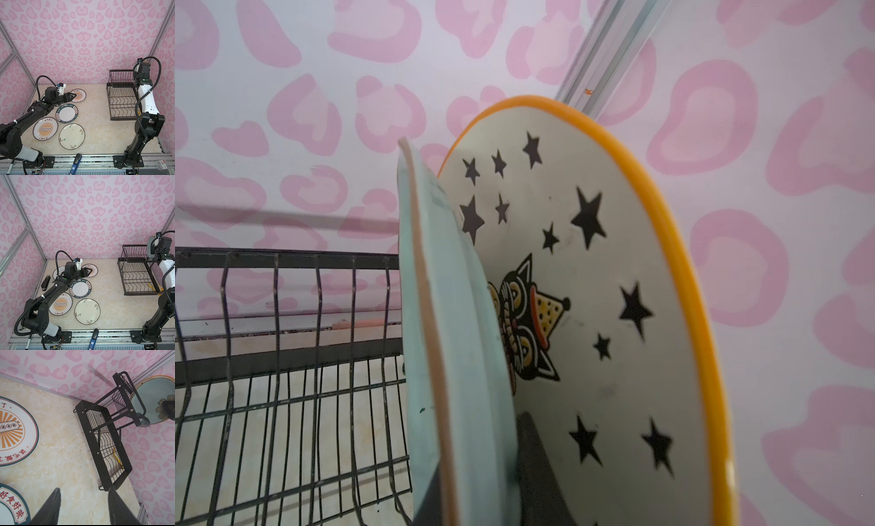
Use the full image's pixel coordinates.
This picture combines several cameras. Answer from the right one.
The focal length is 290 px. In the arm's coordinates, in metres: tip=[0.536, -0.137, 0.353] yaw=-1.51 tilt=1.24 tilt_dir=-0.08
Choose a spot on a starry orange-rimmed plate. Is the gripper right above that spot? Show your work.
Starry orange-rimmed plate: pixel (618, 273)
Where the gripper would land: (487, 433)
Offset right in the picture ≈ 0.019 m
Offset up in the picture ≈ 0.027 m
Picture right, in the arm's axes = (cos(yaw), sin(yaw)) = (cos(-1.51), sin(-1.51)) = (0.061, -0.998)
Picture up, in the arm's axes = (-sin(yaw), cos(yaw)) = (0.998, 0.061)
Move = offset right × picture right + offset up × picture up = 0.019 × (0.061, -0.998) + 0.027 × (0.998, 0.061) = (0.028, -0.017) m
New position = tip + move = (0.536, -0.137) + (0.028, -0.017) = (0.564, -0.154) m
Distance to move = √(0.028² + (-0.017)²) = 0.033 m
Lined up (within 0.02 m)? 0.033 ≥ 0.02, so no
